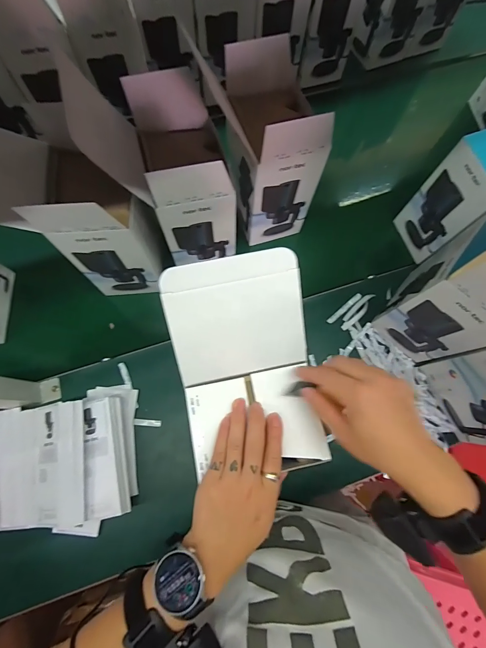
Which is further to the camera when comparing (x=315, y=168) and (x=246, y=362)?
(x=315, y=168)

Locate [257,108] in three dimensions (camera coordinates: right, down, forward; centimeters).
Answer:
(2.4, -34.8, 51.4)

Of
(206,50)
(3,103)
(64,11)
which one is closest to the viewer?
(64,11)

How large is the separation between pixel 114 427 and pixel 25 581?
0.299 meters

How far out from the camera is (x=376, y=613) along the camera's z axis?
27.3cm

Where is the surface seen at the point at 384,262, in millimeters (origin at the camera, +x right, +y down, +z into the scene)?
(533, -232, 1201)

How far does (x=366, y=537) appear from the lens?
42.3 centimetres

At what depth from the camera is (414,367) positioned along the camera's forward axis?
0.612 metres

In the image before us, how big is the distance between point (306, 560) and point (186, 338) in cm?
26.0

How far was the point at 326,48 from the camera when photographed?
2.334 ft

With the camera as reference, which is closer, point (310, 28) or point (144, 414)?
point (144, 414)

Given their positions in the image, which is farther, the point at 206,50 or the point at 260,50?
the point at 206,50

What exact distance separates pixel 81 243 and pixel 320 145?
370mm

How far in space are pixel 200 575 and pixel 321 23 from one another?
0.952m

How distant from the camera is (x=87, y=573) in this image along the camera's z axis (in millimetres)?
575

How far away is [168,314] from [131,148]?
0.861ft

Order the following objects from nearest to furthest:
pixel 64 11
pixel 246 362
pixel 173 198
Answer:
pixel 246 362 → pixel 173 198 → pixel 64 11

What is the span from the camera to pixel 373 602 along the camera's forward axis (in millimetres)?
286

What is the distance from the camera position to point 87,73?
0.581m

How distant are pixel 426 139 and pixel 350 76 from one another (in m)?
0.803

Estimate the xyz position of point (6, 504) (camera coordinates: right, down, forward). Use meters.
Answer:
(-0.376, 0.287, 0.505)

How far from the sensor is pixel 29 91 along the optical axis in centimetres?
57.3

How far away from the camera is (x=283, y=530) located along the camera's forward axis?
38.9 cm
